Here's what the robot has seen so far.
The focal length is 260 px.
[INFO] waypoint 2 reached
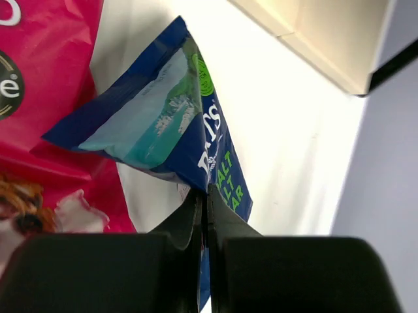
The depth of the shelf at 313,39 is 291 mm.
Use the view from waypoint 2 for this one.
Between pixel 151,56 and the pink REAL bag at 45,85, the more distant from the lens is pixel 151,56.
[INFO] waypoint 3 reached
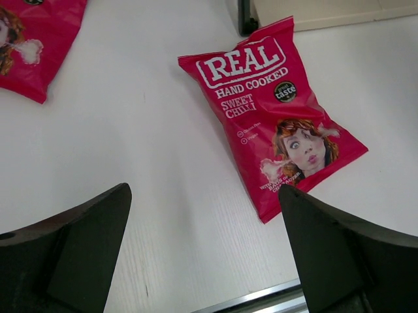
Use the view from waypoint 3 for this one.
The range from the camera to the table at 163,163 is 374 mm.
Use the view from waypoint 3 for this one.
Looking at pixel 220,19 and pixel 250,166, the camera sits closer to pixel 250,166.
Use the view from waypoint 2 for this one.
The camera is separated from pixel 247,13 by 242 mm.
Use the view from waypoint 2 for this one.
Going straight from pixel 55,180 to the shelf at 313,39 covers 296 mm.
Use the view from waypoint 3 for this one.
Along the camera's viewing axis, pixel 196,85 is 406 mm out.
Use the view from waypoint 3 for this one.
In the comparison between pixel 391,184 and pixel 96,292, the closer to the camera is pixel 96,292.
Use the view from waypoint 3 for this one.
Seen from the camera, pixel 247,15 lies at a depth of 404 mm.
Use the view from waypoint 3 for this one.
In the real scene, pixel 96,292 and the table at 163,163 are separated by 276 mm, point to point.
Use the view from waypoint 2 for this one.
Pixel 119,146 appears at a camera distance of 101 mm.
